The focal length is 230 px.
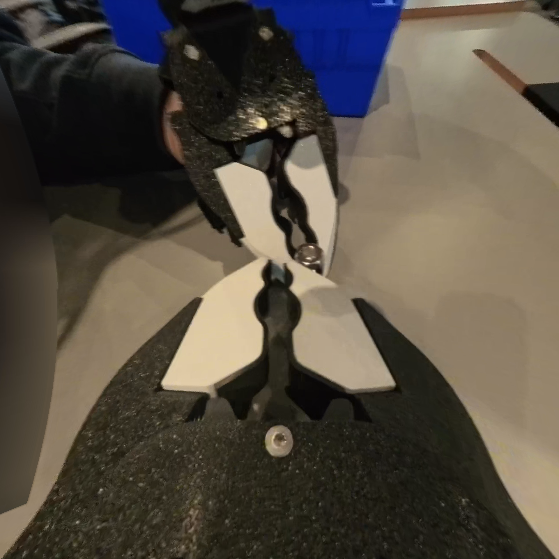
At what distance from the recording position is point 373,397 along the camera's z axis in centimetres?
6.0

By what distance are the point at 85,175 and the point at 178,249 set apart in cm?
13.5

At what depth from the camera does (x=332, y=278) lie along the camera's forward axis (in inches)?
7.10

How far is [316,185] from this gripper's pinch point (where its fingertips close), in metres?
0.06

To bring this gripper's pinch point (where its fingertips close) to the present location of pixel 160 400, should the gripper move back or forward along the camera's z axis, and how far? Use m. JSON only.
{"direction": "back", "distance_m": 0.083}

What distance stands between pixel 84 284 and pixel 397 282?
24.2 cm

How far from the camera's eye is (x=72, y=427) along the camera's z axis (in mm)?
138

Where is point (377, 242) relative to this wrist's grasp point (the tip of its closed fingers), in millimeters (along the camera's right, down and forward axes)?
(82, -20, 52)

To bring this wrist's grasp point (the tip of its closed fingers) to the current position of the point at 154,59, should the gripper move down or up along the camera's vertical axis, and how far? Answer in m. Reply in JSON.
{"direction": "up", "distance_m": 0.227}

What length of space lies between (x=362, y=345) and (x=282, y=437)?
37 mm

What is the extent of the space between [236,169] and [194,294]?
3.74 inches

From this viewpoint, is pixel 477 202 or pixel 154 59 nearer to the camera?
pixel 477 202

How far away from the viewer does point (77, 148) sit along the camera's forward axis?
0.646ft

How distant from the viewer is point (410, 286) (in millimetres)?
174

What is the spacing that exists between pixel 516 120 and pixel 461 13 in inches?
14.32

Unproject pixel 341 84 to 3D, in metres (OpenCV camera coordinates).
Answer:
(0.067, -0.212, 0.255)

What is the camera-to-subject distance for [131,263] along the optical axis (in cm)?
19.3

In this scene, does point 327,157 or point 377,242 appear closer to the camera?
point 327,157

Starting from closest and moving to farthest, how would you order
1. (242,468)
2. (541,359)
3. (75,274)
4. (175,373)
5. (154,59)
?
(242,468)
(175,373)
(541,359)
(75,274)
(154,59)

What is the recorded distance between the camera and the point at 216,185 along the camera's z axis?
0.13m

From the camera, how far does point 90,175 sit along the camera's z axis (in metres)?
0.23

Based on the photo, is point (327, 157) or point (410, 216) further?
point (410, 216)

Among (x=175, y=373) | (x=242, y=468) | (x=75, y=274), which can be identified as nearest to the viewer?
(x=242, y=468)

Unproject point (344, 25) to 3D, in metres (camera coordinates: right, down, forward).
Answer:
(0.059, -0.230, 0.212)

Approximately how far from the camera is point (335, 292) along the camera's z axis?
0.10m

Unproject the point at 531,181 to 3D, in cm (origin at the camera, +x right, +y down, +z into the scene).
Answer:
(24.0, -9.4, 22.3)

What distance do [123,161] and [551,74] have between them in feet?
1.82
